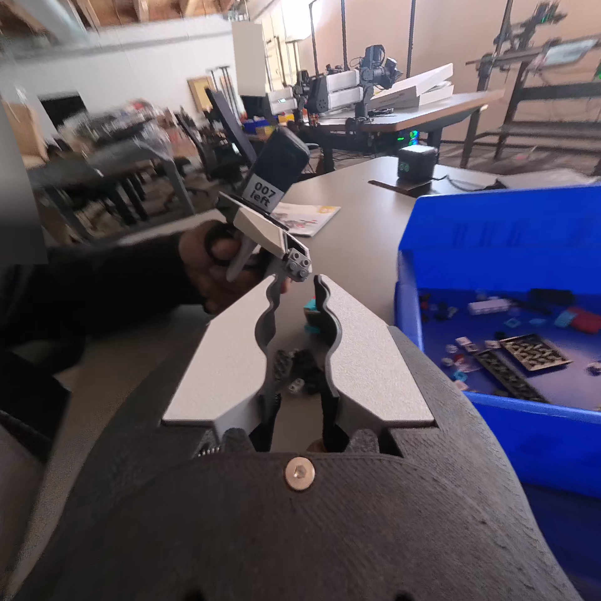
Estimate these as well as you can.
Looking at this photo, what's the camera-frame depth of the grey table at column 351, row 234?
16.8 inches.
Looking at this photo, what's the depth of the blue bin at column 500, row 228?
9.4 inches.
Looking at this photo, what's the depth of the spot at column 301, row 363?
9.0 inches.
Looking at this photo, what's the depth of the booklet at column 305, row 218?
19.7 inches.
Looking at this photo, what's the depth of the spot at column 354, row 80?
44.4 inches.
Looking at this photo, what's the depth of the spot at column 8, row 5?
140.5 inches.
